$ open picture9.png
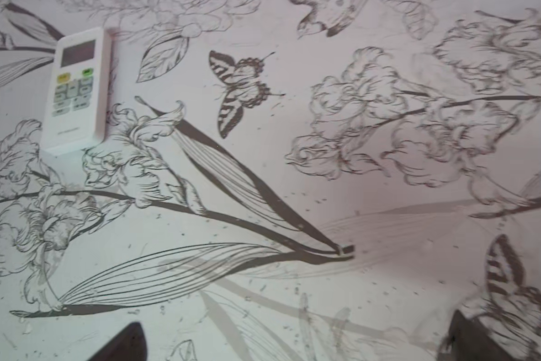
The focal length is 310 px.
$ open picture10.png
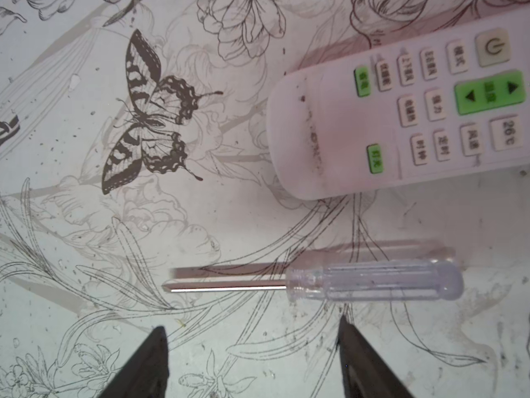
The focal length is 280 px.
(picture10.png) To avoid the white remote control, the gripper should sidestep left.
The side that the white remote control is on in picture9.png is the left.
